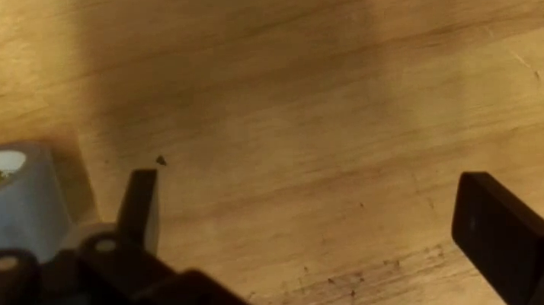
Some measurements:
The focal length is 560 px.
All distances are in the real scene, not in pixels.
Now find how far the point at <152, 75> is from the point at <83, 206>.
I'd say 6.3 centimetres.
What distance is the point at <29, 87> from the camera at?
Close to 20.9 centimetres.
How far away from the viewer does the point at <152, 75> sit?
Its depth is about 21.6 centimetres.
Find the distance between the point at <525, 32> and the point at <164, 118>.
It comes to 14.9 centimetres.
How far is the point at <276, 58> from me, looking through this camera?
22.2 centimetres from the camera.
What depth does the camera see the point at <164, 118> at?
The camera is 22.2 centimetres from the point at <164, 118>.
